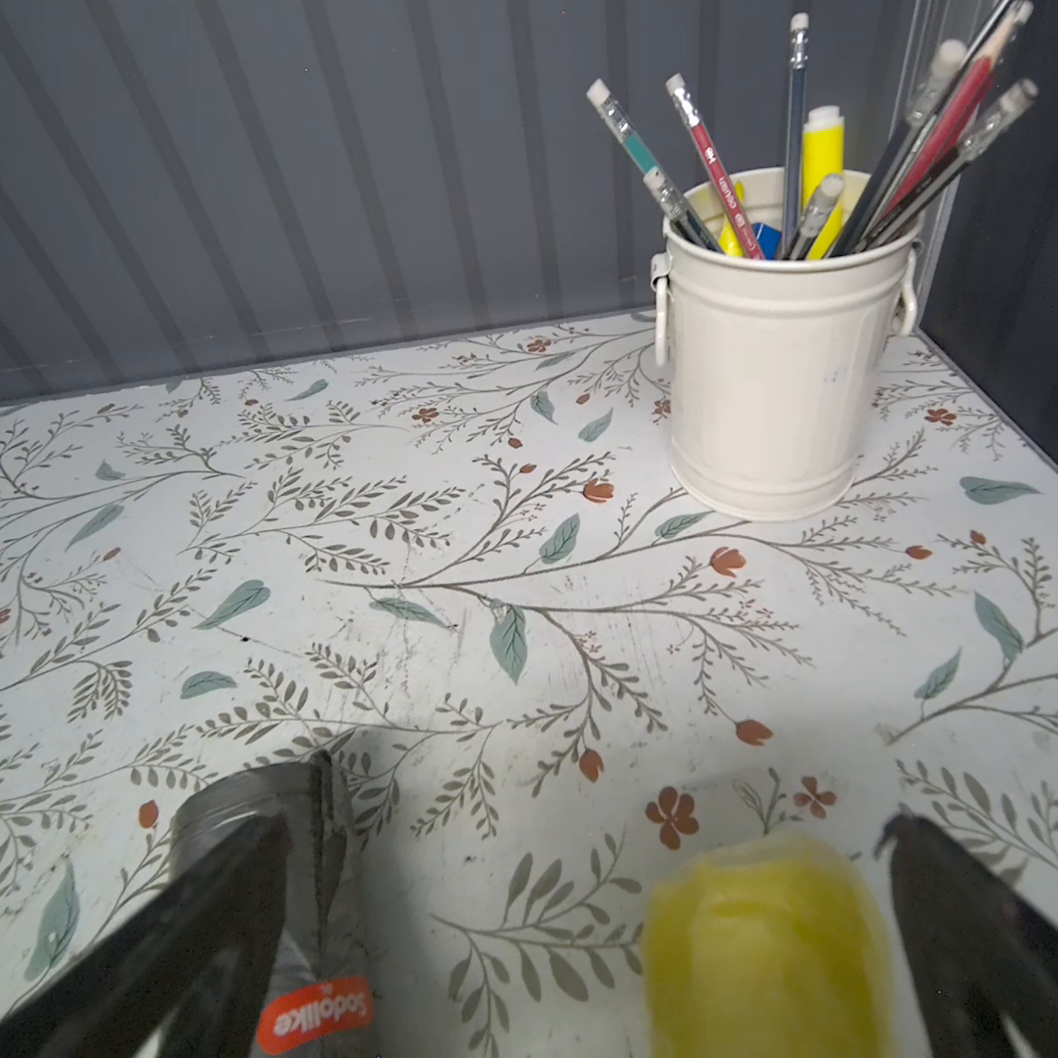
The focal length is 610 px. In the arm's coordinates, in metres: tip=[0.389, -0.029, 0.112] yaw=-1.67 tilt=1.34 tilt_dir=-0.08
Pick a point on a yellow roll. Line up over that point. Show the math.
Yellow roll: at (768, 950)
Spot straight below the gripper: (623, 1030)
Error right in the image ~ 0.034 m
Error up in the image ~ 0.003 m
Image right, in the arm's axes = (cos(yaw), sin(yaw)) = (cos(-1.67), sin(-1.67)) = (-0.099, -0.995)
Image up, in the arm's axes = (-sin(yaw), cos(yaw)) = (0.995, -0.099)
Move = error right * image right + error up * image up = 0.034 * (-0.099, -0.995) + 0.003 * (0.995, -0.099) = (0.000, -0.034) m
New position = tip + move = (0.389, -0.029) + (0.000, -0.034) = (0.389, -0.063) m
Length of the move = sqrt(0.000**2 + (-0.034)**2) = 0.034 m
Lined up before moving (within 0.02 m)? 0.034 >= 0.02, so no
